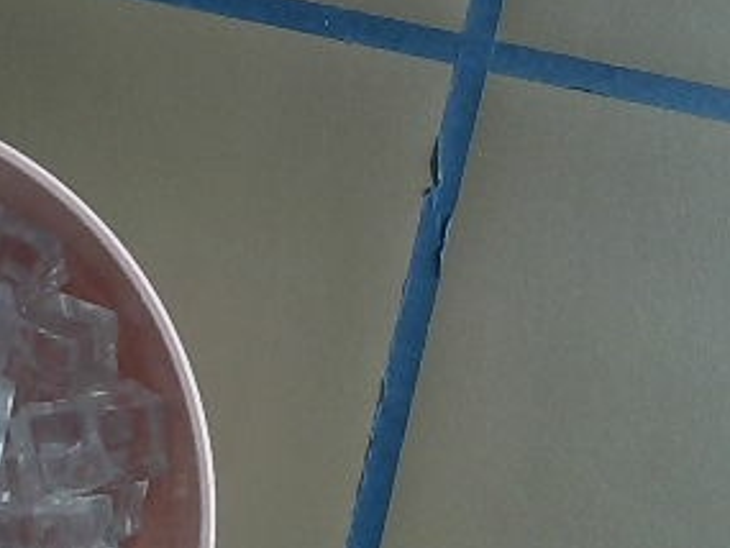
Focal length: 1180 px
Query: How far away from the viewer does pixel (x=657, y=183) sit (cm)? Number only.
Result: 38.0
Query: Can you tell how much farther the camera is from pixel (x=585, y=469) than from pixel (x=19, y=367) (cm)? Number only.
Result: 6.3
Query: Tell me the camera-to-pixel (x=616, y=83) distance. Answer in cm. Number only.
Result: 38.1
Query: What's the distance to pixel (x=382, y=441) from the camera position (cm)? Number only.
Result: 37.0
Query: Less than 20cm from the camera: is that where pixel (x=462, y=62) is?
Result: no
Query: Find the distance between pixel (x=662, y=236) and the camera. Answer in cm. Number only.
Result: 37.9
